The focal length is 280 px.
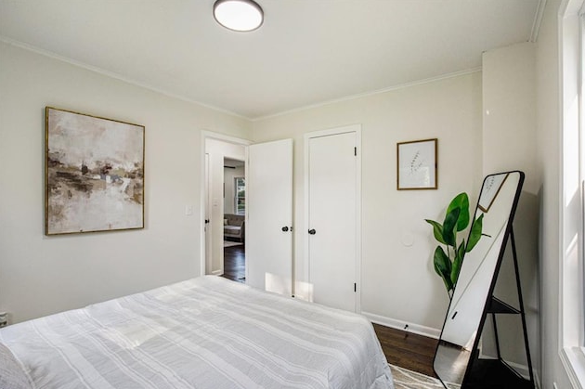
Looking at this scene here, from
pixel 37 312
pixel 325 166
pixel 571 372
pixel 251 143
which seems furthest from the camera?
pixel 251 143

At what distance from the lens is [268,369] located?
1.10 m

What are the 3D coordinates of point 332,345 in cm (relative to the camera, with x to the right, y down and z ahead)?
(19, 70, 128)

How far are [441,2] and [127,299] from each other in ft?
8.87

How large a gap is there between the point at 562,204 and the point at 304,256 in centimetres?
257

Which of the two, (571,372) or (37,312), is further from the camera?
(37,312)

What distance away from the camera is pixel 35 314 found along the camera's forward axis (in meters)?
2.15

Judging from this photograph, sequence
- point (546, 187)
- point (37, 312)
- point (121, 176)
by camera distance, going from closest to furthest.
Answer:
1. point (546, 187)
2. point (37, 312)
3. point (121, 176)

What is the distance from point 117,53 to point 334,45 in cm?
174

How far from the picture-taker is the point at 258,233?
3.85m

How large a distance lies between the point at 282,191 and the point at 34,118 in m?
2.44

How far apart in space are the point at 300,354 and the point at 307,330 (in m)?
0.22

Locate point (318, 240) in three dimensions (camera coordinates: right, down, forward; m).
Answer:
(0.31, 0.57, 3.36)

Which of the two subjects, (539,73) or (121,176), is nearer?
(539,73)

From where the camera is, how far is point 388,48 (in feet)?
7.01

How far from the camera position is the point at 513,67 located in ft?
6.79

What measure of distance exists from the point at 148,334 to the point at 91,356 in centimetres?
24

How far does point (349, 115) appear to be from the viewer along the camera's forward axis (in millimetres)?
3179

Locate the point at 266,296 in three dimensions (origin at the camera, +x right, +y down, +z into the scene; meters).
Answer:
(-0.18, 0.71, 1.91)

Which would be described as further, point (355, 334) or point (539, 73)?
point (539, 73)

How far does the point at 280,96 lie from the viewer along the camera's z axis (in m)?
3.15

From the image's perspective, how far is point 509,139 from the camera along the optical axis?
207cm

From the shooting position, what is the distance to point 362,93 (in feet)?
10.0
